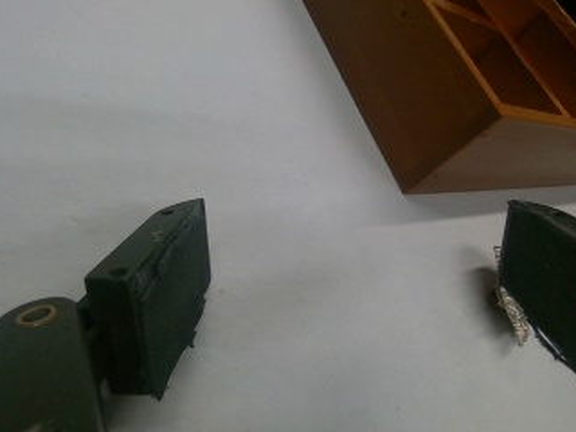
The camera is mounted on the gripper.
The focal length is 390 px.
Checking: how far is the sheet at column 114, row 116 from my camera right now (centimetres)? 12.1 centimetres
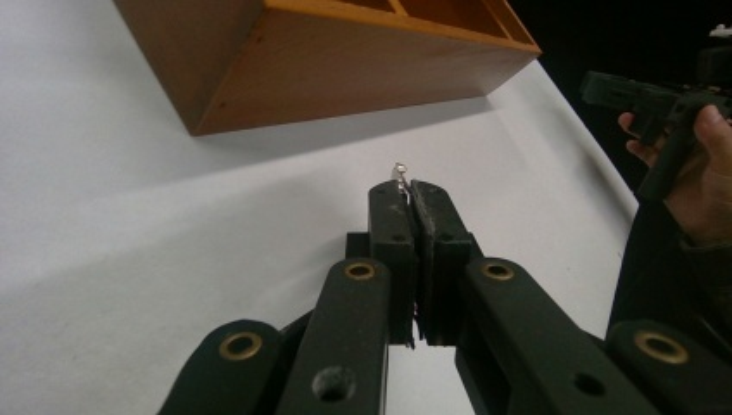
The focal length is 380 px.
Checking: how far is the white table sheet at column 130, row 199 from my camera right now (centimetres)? 9.5 centimetres
